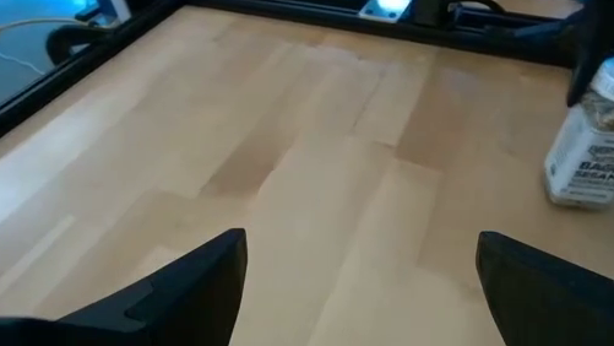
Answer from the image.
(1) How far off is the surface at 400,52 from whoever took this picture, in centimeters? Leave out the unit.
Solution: 47.5
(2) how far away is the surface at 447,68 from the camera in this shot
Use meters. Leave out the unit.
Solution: 0.447
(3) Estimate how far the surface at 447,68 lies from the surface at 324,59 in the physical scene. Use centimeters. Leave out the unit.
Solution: 14.3
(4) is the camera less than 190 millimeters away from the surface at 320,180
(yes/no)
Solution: No.
